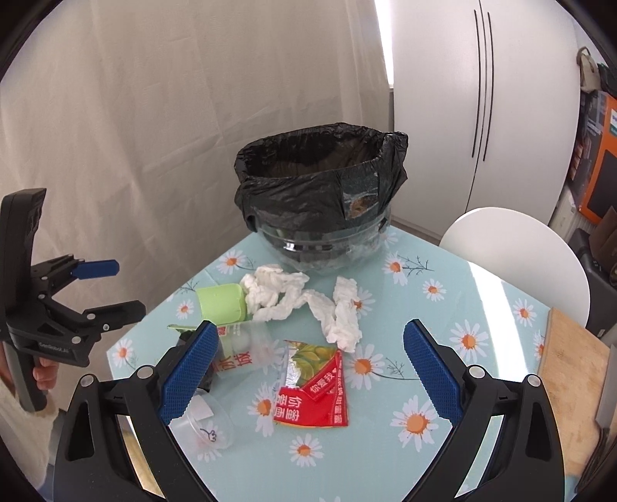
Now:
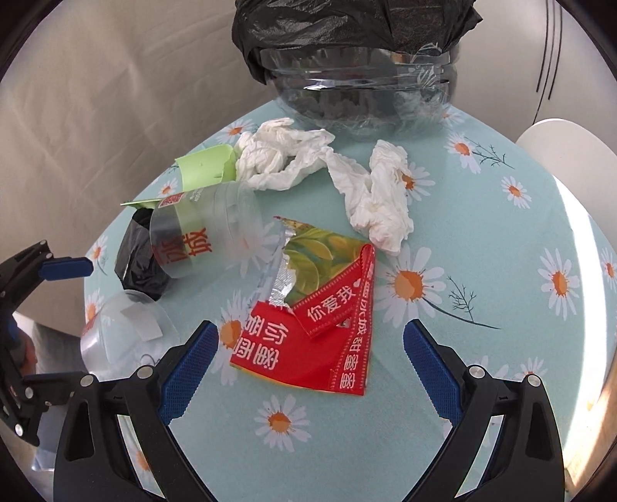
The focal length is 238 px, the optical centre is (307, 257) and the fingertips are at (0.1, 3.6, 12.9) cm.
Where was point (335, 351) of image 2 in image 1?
[329, 405]
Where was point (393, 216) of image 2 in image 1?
[349, 333]
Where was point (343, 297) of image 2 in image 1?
[328, 378]
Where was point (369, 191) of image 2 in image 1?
[335, 321]
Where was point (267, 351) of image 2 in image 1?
[292, 411]
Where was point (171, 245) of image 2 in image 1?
[225, 361]
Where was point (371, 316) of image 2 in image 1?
[344, 385]
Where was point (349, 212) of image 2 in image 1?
[324, 332]
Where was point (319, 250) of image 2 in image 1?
[311, 356]
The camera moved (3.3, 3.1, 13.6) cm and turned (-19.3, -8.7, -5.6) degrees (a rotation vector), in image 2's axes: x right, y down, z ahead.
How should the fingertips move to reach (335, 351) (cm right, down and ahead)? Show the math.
Same point in image 1: (329, 405)
Lens distortion: too large to triangulate
Estimated depth ≈ 12.9 cm
Right of the camera ≈ 1.6 cm
Down from the camera ≈ 5.4 cm
From the fingertips = (right, down, depth) − fingertips = (1.6, 5.4, 12.9) − (0.1, 3.6, 12.9) = (1.5, 1.8, 0.0) cm
Between the fingers? maybe
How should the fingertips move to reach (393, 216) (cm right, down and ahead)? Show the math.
Same point in image 1: (349, 333)
Lens distortion: too large to triangulate
Estimated depth ≈ 14.5 cm
Right of the camera ≈ 5.5 cm
Down from the camera ≈ -2.6 cm
From the fingertips = (right, down, depth) − fingertips = (5.5, -2.6, 14.5) − (0.1, 3.6, 12.9) = (5.4, -6.2, 1.6) cm
Between the fingers? no
